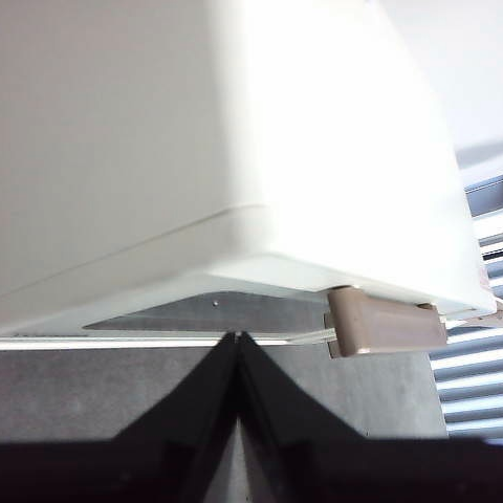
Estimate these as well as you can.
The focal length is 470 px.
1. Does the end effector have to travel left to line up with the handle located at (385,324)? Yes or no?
no
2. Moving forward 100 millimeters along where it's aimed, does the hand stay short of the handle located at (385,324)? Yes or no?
no
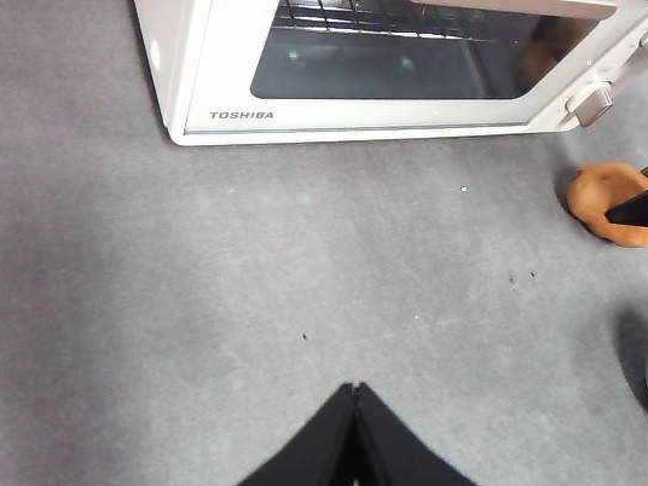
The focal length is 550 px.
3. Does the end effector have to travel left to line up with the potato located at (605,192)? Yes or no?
no
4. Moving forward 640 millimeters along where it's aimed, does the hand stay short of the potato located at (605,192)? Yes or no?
no
